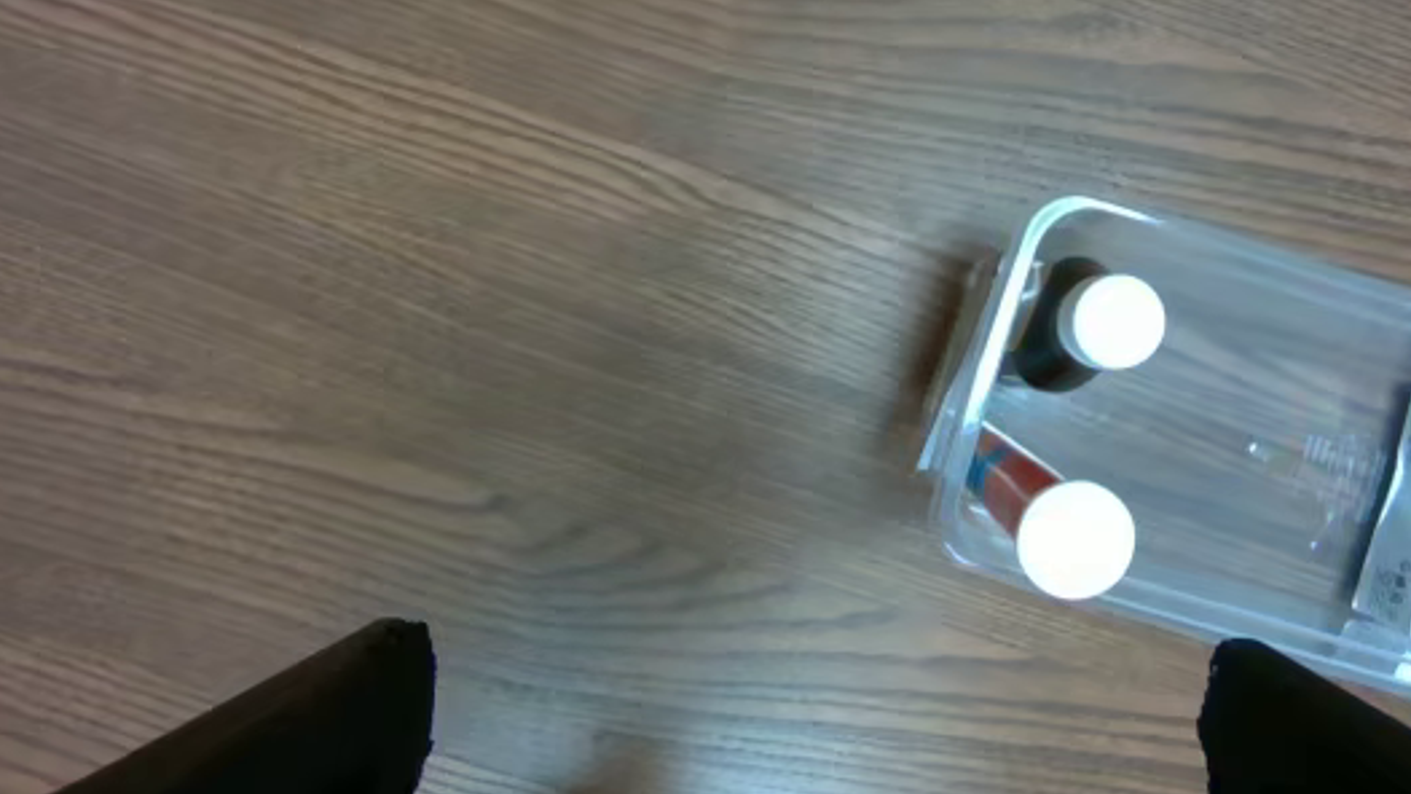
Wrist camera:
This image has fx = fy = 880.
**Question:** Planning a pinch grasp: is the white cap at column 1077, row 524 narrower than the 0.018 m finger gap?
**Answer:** No.

